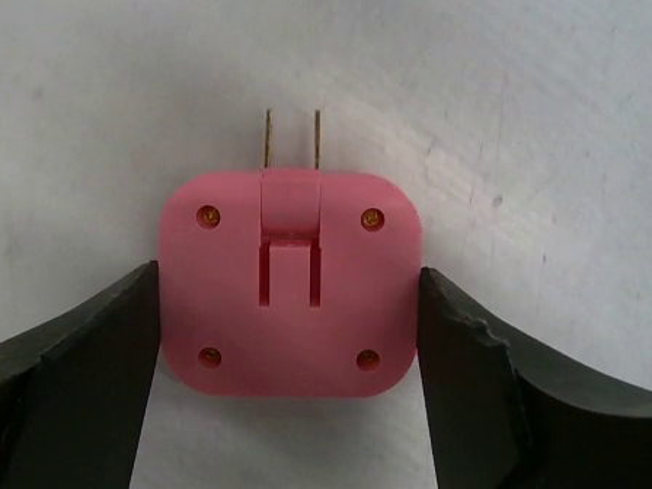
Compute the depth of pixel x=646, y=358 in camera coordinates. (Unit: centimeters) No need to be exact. ~17 cm
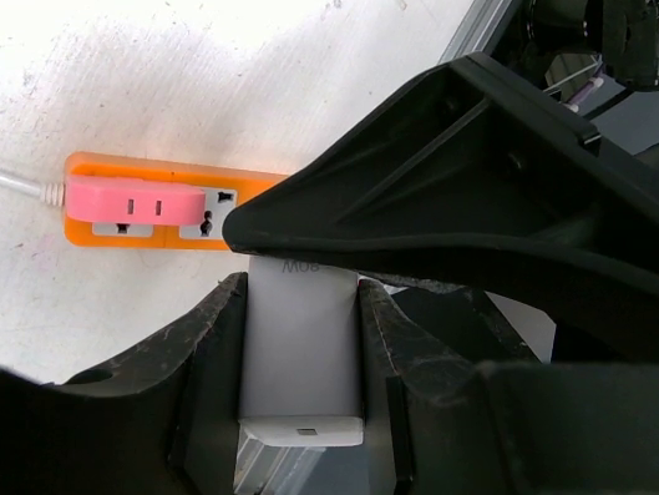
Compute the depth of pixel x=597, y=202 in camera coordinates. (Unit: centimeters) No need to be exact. ~10 cm
